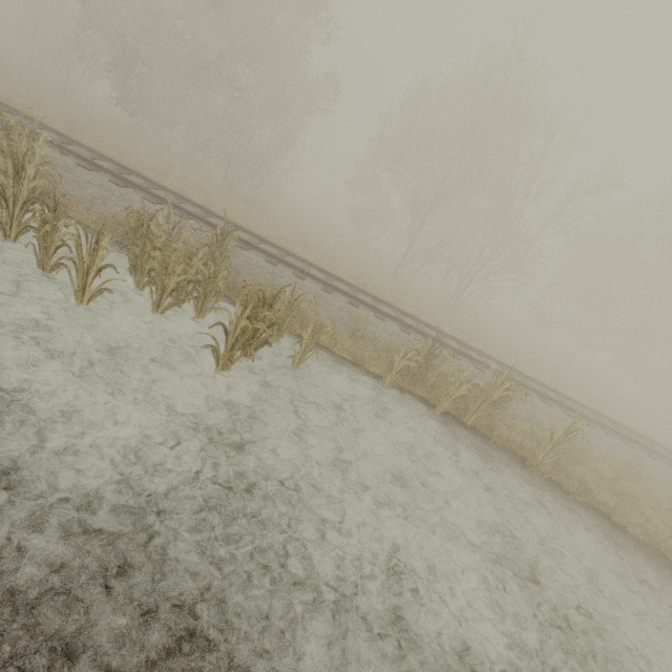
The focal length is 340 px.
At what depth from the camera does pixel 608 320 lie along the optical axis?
3066 cm

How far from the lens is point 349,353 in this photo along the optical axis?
9.20 m

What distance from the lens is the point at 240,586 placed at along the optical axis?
3.39m

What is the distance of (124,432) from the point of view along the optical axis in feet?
14.0

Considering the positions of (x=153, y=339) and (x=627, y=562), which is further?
(x=627, y=562)

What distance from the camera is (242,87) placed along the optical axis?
19969 millimetres

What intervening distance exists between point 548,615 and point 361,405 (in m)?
4.46

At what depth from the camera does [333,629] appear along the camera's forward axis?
3465 mm

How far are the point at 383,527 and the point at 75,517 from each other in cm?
379

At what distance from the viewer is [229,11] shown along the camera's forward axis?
18.2 m

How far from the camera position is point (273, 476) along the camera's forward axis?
4.77m

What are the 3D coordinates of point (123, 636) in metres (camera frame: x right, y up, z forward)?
(-1.69, -2.40, 2.68)

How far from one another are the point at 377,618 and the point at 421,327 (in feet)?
33.3

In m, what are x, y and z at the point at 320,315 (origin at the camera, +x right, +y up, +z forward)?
(-0.43, 0.58, 9.55)

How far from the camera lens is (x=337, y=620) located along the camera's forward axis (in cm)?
356

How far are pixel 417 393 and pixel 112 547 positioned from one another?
7485 millimetres

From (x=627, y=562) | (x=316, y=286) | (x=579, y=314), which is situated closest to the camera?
(x=627, y=562)

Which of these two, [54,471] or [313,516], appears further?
[313,516]

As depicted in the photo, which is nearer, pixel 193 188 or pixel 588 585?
pixel 588 585

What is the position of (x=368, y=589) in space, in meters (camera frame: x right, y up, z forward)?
(0.38, -3.02, 4.00)

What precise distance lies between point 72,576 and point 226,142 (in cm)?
2157

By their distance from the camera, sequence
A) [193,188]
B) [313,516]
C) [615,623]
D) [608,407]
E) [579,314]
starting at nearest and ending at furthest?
1. [313,516]
2. [615,623]
3. [193,188]
4. [608,407]
5. [579,314]
